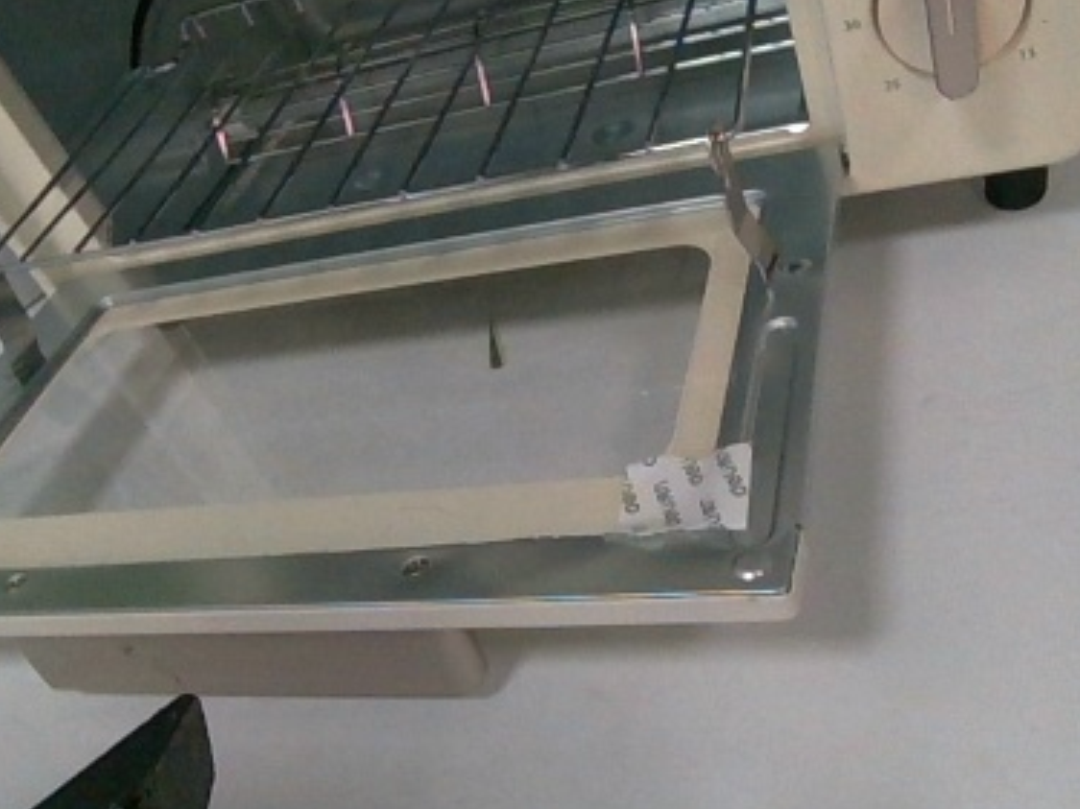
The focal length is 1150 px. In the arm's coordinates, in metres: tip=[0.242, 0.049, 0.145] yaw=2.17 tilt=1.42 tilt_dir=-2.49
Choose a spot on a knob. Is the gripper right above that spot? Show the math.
Knob: at (948, 1)
Going straight down, the gripper lands: below the image
Offset right in the image: about 0.076 m
Offset up in the image: about 0.212 m
Image right, in the arm's axes = (cos(yaw), sin(yaw)) = (cos(2.17), sin(2.17)) = (-0.564, 0.826)
Image up, in the arm's axes = (-sin(yaw), cos(yaw)) = (-0.826, -0.564)
Move = offset right * image right + offset up * image up = 0.076 * (-0.564, 0.826) + 0.212 * (-0.826, -0.564) = (-0.218, -0.057) m
New position = tip + move = (0.242, 0.049) + (-0.218, -0.057) = (0.024, -0.008) m
Distance to move = sqrt((-0.218)^2 + (-0.057)^2) = 0.225 m
Lined up (within 0.02 m)? 0.225 >= 0.02, so no
